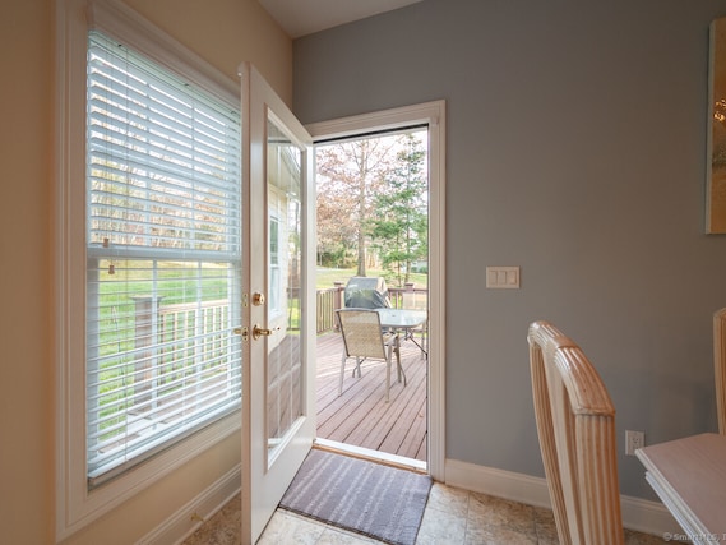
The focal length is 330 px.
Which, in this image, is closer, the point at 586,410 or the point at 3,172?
the point at 586,410

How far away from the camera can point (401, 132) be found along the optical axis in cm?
204

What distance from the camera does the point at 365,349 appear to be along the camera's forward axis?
10.1ft

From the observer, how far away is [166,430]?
4.64ft

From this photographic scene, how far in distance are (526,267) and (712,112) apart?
93 cm

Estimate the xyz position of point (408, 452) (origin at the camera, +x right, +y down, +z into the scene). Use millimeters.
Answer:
(303, 1189, 2213)

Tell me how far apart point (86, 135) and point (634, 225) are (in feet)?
7.16

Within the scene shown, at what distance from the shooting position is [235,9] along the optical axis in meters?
1.70

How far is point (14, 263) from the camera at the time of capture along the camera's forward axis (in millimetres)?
955

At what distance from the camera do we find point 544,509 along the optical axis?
164 centimetres

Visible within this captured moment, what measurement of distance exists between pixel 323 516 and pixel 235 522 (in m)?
0.41

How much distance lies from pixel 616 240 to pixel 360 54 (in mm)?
1718

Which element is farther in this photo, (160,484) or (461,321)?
(461,321)

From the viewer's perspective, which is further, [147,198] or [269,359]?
[269,359]

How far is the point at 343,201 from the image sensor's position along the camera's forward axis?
6.68 metres

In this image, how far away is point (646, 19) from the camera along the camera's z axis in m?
1.48

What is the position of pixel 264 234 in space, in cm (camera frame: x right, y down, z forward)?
(-43, -17, 145)

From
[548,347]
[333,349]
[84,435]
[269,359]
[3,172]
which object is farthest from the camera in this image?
[333,349]

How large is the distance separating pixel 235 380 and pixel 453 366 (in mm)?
1184

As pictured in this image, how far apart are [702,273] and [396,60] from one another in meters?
1.82

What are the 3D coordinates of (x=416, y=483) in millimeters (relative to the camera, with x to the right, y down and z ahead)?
(293, 1154, 1835)

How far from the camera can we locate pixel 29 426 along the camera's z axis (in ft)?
3.25

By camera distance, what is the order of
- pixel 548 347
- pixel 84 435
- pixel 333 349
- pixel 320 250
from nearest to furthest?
pixel 548 347 → pixel 84 435 → pixel 333 349 → pixel 320 250
